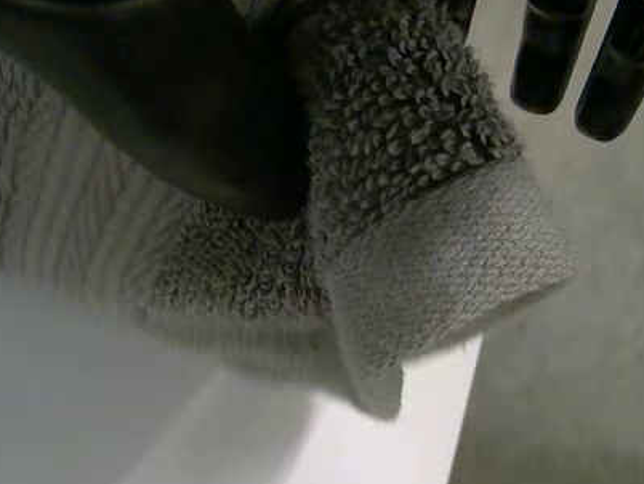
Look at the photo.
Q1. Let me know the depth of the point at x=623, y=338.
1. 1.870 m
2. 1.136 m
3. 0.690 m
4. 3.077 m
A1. 3

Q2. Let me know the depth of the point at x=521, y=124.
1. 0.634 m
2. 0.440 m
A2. 1

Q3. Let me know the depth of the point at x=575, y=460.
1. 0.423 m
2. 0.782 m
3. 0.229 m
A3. 2

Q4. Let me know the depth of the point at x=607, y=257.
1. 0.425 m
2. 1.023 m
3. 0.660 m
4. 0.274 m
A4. 3

